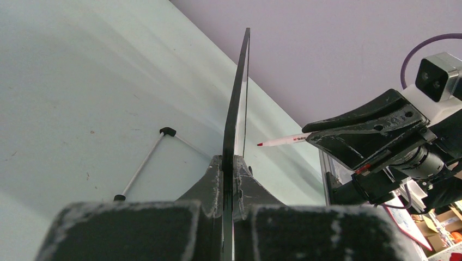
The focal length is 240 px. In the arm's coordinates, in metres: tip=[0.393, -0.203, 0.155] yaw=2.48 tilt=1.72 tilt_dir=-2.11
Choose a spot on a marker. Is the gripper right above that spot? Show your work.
Marker: at (294, 138)
Where the gripper would land: (133, 248)
Error right in the picture ≈ 0.111 m
Error up in the picture ≈ 0.115 m
Picture right, in the arm's axes = (cos(yaw), sin(yaw)) = (cos(2.48), sin(2.48)) = (-0.789, 0.614)
Picture up, in the arm's axes = (-sin(yaw), cos(yaw)) = (-0.614, -0.789)
Move = error right × picture right + error up × picture up = 0.111 × (-0.789, 0.614) + 0.115 × (-0.614, -0.789) = (-0.158, -0.023) m
Target = tip + move = (0.393, -0.203) + (-0.158, -0.023) = (0.235, -0.226) m
Length of the move = √((-0.158)² + (-0.023)²) = 0.160 m
Lined up (within 0.02 m)? 0.160 ≥ 0.02, so no
